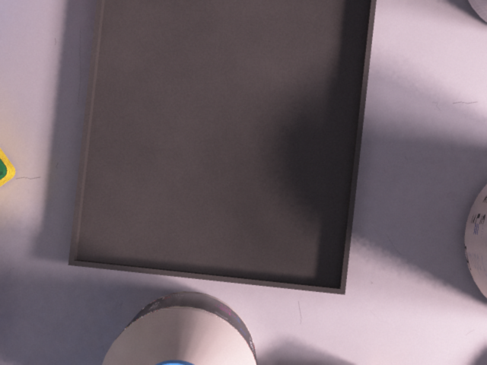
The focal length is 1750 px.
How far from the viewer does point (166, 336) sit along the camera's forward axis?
0.627m

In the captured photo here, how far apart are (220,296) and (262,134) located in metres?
0.073

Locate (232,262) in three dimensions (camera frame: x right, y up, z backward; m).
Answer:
(-0.005, -0.035, -0.765)

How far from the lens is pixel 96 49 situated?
0.752 meters

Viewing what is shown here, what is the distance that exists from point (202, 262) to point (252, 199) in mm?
35

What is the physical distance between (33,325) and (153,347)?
0.514 ft

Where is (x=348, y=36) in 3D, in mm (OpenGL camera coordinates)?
(46, 64, -766)

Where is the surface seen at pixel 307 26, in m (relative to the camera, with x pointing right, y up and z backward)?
(0.028, 0.068, -0.766)

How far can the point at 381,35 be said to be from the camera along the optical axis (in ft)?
2.522

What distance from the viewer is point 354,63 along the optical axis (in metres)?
0.766

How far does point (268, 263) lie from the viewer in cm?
76.5

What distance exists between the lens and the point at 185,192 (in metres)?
0.765

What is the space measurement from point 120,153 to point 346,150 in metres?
0.099

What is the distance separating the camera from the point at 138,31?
2.511 ft

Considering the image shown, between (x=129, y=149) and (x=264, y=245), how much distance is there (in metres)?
0.073

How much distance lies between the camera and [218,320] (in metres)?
0.644

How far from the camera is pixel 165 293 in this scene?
30.21 inches

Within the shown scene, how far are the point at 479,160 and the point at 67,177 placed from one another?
18.1 centimetres
